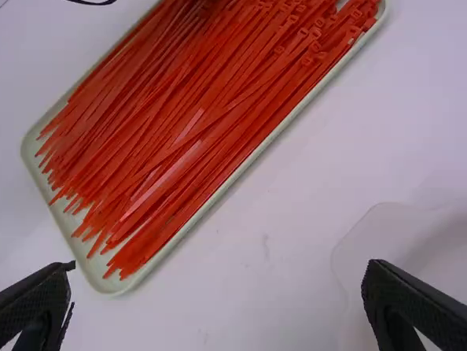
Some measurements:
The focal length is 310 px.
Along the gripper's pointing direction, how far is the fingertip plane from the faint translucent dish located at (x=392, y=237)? About 67 millimeters.
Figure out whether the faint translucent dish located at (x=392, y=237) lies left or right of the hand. Right.
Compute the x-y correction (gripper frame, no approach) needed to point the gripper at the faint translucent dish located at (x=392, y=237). Right: 98 millimeters, down: 38 millimeters.
